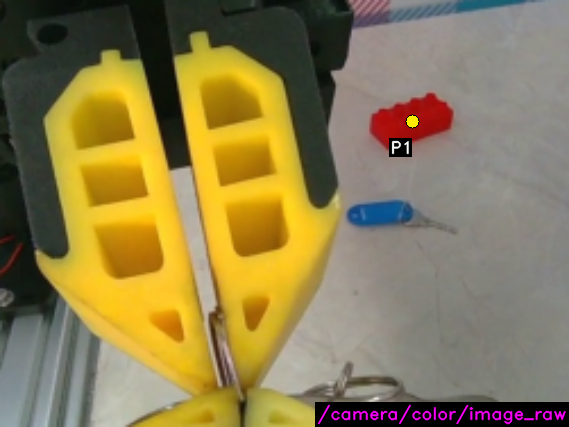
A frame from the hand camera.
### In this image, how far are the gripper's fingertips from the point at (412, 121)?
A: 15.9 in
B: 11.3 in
A

